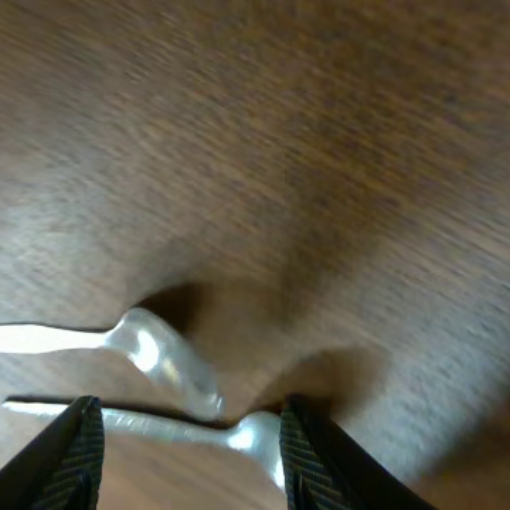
Compute the distance along the gripper's forward axis from the finger tips to the silver utensil at (x=142, y=337). Answer in centimetres.
~3.1 cm
What's the left-right separation from the fingertips to the silver utensil at (x=142, y=337)? Answer in centimetres.
1.4 cm to the left
